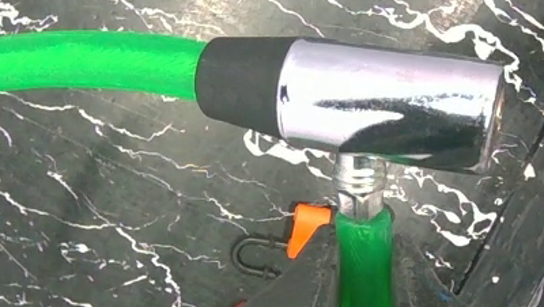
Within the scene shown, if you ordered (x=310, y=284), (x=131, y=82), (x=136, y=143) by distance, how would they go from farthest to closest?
(x=136, y=143), (x=131, y=82), (x=310, y=284)

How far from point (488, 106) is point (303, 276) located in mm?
45

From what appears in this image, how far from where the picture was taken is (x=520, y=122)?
0.467 m

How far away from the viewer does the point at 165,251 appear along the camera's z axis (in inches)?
18.28

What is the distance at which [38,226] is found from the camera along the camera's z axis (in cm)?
45.9

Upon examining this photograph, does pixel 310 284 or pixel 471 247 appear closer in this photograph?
pixel 310 284

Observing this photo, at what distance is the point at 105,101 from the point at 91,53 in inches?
13.40

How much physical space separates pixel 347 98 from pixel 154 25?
0.369 meters

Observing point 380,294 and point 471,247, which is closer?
point 380,294

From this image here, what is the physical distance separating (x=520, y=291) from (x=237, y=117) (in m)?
0.445

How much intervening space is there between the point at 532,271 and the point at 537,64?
0.178 metres

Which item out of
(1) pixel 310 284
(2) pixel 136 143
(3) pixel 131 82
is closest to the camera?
(1) pixel 310 284

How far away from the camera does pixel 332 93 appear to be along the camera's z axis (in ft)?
0.343

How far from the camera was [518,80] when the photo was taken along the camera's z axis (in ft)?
1.524

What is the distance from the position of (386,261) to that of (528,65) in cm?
40.4

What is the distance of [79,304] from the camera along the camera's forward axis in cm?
46.5

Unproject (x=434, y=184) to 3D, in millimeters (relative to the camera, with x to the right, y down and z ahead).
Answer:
(134, 25, 469)

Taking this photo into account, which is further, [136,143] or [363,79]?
[136,143]

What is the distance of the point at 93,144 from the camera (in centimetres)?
45.6

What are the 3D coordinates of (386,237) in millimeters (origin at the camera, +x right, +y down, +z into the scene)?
(24, 17, 120)

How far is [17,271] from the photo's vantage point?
461mm

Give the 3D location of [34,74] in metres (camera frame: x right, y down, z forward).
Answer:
(-0.047, -0.016, 0.128)

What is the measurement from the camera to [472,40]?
1.510 ft
